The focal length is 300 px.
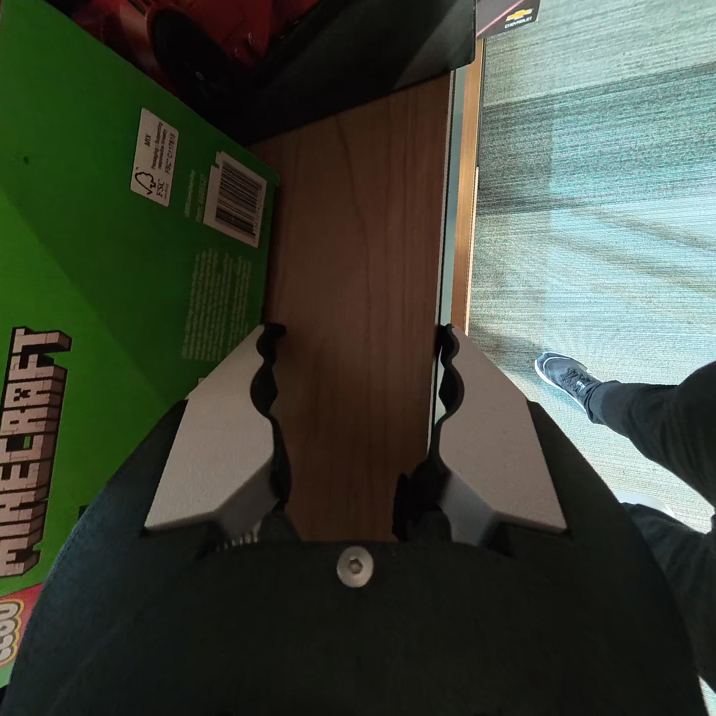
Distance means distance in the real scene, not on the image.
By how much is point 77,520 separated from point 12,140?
0.352 feet

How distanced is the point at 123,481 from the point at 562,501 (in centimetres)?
9.4

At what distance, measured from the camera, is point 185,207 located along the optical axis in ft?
0.369

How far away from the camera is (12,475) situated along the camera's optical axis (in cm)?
8.2

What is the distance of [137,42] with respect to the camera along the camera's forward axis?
106mm

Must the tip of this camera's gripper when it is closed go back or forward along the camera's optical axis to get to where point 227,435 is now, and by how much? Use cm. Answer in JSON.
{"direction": "back", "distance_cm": 7.4}

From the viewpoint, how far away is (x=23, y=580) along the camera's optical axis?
0.280 feet

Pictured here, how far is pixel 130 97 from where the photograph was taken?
0.313 feet

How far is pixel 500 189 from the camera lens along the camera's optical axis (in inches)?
47.71

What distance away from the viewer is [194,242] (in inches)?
4.61

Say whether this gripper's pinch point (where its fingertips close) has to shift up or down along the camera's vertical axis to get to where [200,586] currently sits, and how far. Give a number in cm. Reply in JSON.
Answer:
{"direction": "down", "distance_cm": 5.1}

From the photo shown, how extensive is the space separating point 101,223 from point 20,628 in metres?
0.119

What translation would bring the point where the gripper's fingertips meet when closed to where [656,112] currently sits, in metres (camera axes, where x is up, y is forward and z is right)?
(0.840, 0.896, 1.040)

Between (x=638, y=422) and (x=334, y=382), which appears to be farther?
(x=638, y=422)

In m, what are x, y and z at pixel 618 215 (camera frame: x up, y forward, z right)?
(0.509, 1.074, 0.931)

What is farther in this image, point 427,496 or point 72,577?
point 427,496

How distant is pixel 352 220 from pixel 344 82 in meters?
0.055

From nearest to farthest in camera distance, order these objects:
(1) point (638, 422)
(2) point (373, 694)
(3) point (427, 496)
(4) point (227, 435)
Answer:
(2) point (373, 694) → (4) point (227, 435) → (3) point (427, 496) → (1) point (638, 422)

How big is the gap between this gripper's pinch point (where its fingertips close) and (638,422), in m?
0.660

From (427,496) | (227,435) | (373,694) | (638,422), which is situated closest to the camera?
(373,694)

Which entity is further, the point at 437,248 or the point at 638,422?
the point at 638,422

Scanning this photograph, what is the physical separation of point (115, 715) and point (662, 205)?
5.152ft

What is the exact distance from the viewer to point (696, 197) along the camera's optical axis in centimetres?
100.2

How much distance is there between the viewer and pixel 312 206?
0.481 ft

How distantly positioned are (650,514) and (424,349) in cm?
54.0

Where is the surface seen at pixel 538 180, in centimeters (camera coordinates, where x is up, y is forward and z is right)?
(68.9, 116.6, 70.1)

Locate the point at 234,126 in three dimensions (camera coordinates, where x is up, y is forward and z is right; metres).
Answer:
(0.114, 0.148, -0.061)
